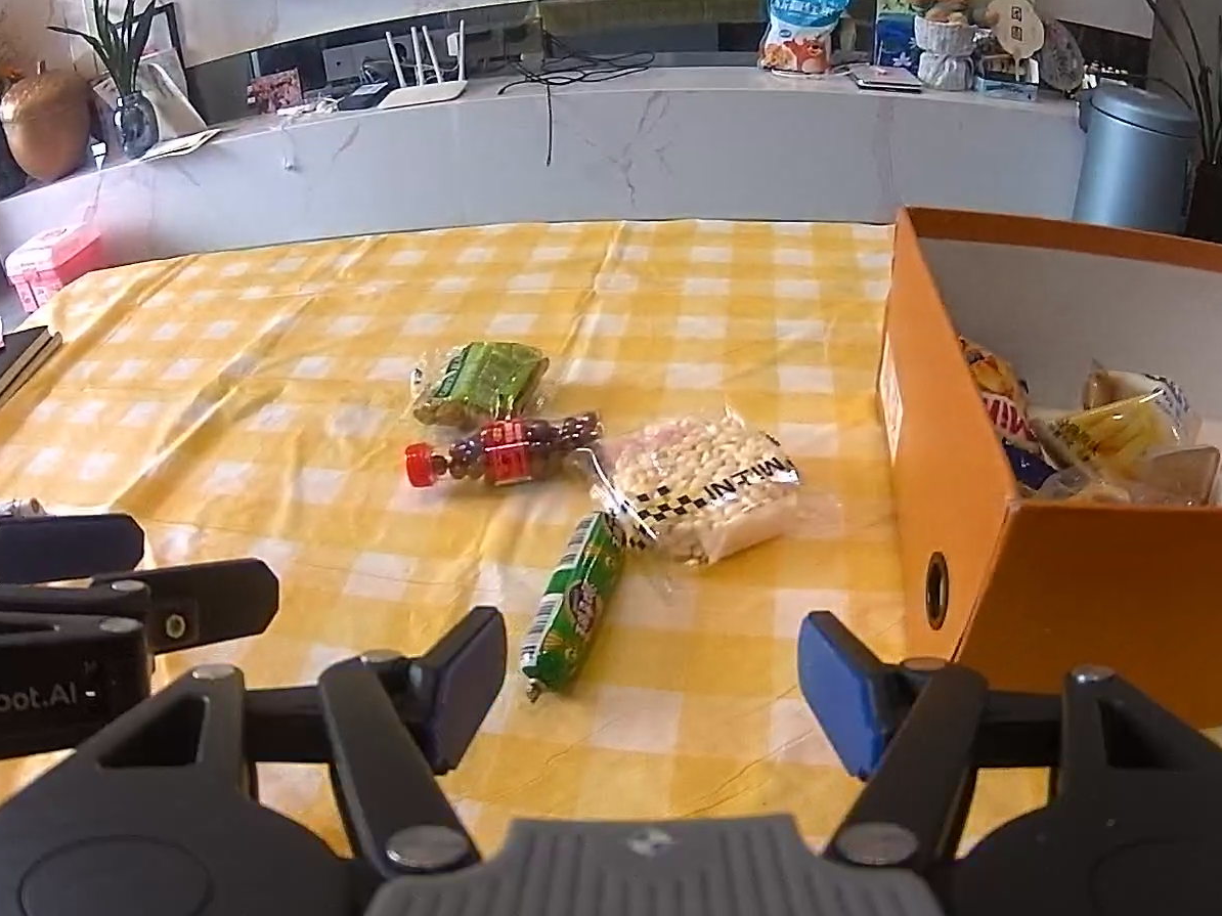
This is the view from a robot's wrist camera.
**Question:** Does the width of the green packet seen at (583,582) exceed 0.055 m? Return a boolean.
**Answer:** False

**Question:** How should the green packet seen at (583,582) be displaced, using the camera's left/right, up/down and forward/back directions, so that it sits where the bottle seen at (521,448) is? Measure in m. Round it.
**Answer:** Left 0.03 m, up 0.05 m and forward 0.06 m.

